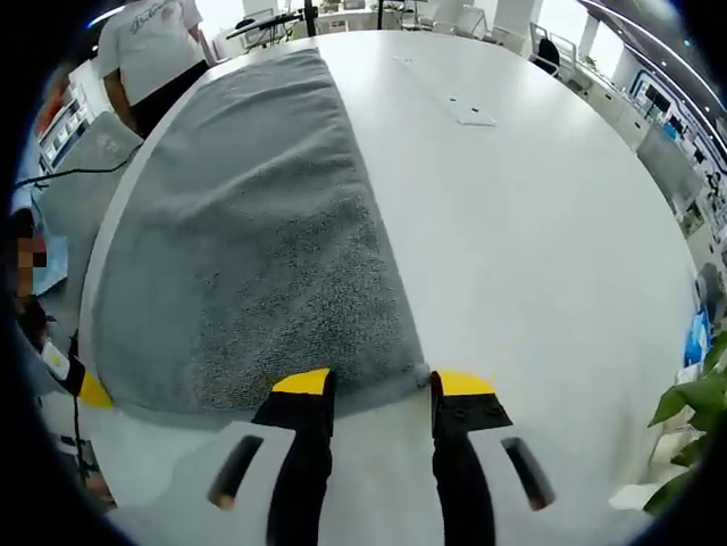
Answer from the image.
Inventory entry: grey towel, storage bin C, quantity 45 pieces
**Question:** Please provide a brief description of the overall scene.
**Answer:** A wide-angle view shows a large white table with a grey cloth laid over its left portion, and gripper jaws with yellow tips in the foreground. A person in a white shirt stands near the far left of the table. The surroundings resemble an office, with chairs and desks in the background.

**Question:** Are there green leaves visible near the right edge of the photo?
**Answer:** Yes, there are.

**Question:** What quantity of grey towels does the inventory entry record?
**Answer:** 45 pieces.

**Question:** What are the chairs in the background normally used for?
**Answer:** Sitting on.

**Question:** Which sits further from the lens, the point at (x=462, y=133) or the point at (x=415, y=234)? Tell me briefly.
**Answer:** My answer is the point at (x=462, y=133).

